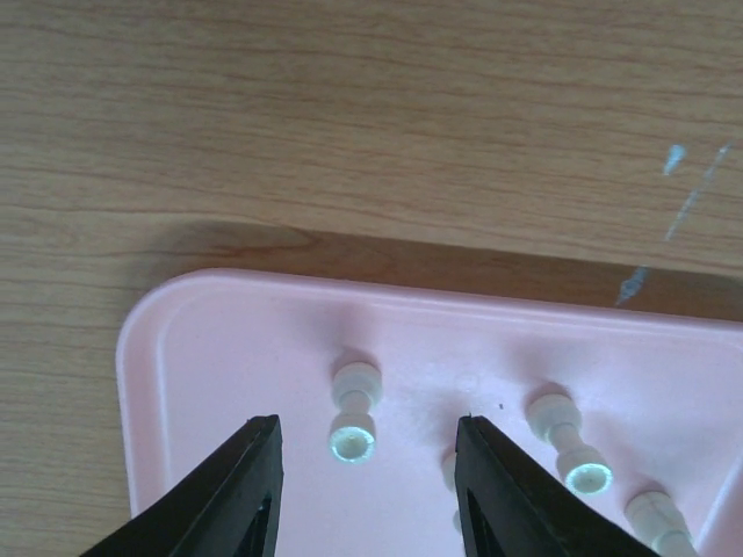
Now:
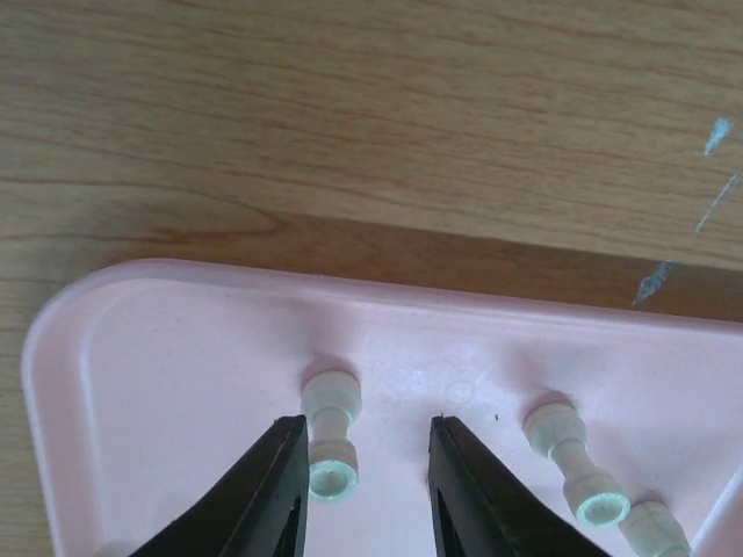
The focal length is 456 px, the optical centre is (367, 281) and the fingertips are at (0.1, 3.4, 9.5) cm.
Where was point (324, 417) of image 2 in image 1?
[350, 397]
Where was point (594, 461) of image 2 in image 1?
[585, 440]
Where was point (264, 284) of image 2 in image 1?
[301, 289]
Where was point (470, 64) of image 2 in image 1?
[460, 111]
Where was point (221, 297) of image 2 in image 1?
[267, 300]
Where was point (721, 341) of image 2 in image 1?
[701, 337]
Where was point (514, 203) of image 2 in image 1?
[504, 219]
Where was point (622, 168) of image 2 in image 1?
[594, 188]
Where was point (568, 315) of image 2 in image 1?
[561, 313]
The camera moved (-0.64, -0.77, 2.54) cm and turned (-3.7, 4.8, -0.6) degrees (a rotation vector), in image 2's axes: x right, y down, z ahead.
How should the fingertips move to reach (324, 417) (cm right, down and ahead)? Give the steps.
In image 1: (350, 397)
Lens distortion: small
With the camera's turn undone = (350, 397) rotated by (3.7, -4.8, 0.6) degrees = (311, 366)
Shift in y = 366 - 417 = -51 px
Pixels from centre = 366 - 281 = 85 px
Depth = (focal length × move down - pixels from centre × move ahead) / shift = (456 × (-0.77) - 85 × 2.54) / (-51) = (-351.12 - 215.9) / (-51) = -567.02 / (-51) = 11.1 cm
Right of the camera = (x - centre x) × depth / focal length = (324 - 367) × 11.1 / 456 = -1.0 cm
Down from the camera = (y - centre y) × depth / focal length = (417 - 281) × 11.1 / 456 = 3.3 cm
Offset = (right, down, depth) - fingertips = (-1.0, 3.3, 11.1) - (0.1, 3.4, 9.5) = (-1.1, -0.1, 1.6) cm
Is that point where the fingertips would close? maybe
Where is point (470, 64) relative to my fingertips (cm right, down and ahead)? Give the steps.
In image 1: (460, 111)
Lens distortion: small
With the camera's turn undone = (460, 111) rotated by (3.7, -4.8, 0.6) degrees = (425, 80)
Shift in x = 425 - 470 = -45 px
Pixels from centre = 425 - 367 = 58 px
Depth = (focal length × move right - pixels from centre × move ahead) / shift = (456 × (-0.64) - 58 × 2.54) / (-45) = (-291.84 - 147.32) / (-45) = -439.16 / (-45) = 9.8 cm
Right of the camera = (x - centre x) × depth / focal length = (470 - 367) × 9.8 / 456 = 2.2 cm
Down from the camera = (y - centre y) × depth / focal length = (64 - 281) × 9.8 / 456 = -4.7 cm
Offset = (right, down, depth) - fingertips = (2.2, -4.7, 9.8) - (0.1, 3.4, 9.5) = (2.1, -8.1, 0.3) cm
Is that point where the fingertips would close? no
